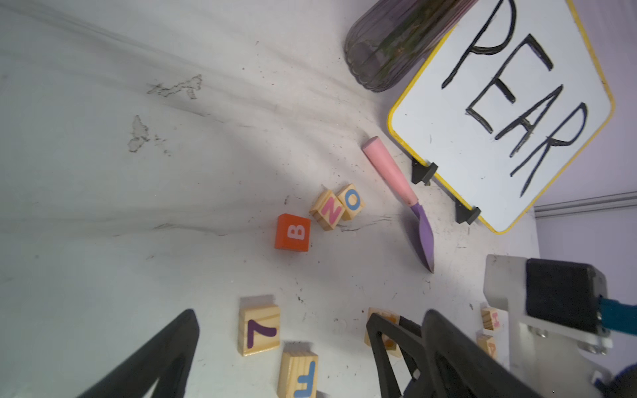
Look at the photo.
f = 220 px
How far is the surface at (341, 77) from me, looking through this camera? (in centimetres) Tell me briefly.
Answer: The distance between the lens and the surface at (341, 77) is 32.1 centimetres.
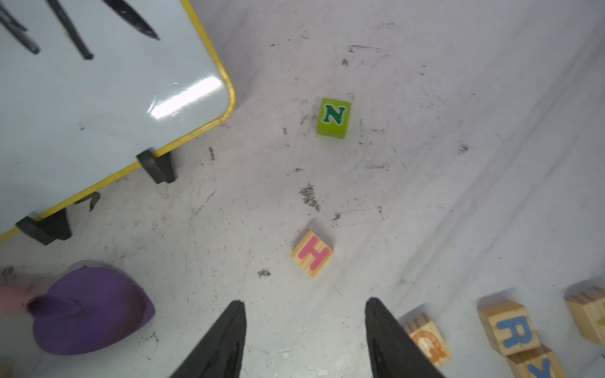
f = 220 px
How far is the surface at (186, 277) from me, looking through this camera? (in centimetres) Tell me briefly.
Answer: The distance between the lens and the surface at (186, 277) is 23.0 centimetres.
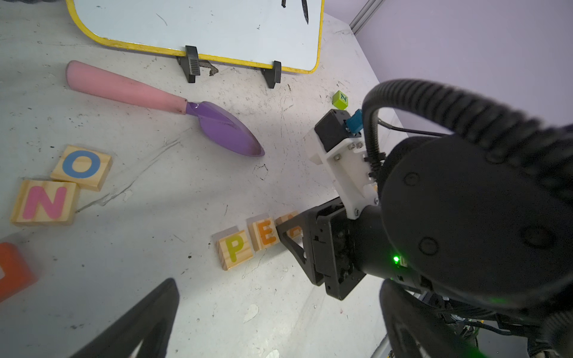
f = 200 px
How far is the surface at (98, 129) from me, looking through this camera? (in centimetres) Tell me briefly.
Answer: The distance between the lens and the surface at (98, 129) is 19.7 centimetres.
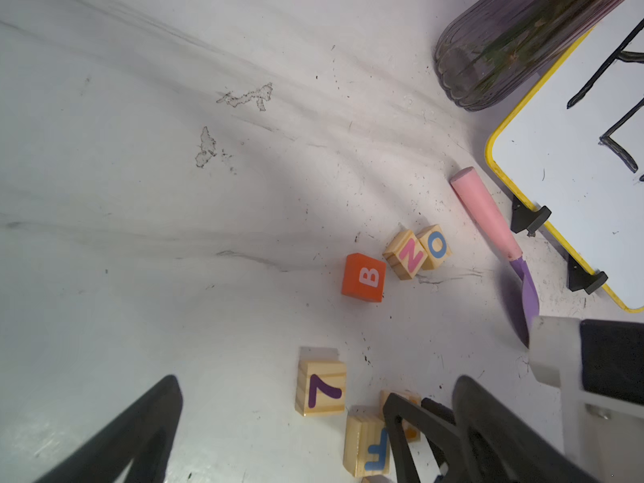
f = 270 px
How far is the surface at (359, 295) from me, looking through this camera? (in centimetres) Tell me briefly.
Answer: The distance between the lens and the surface at (359, 295) is 20.2 centimetres.
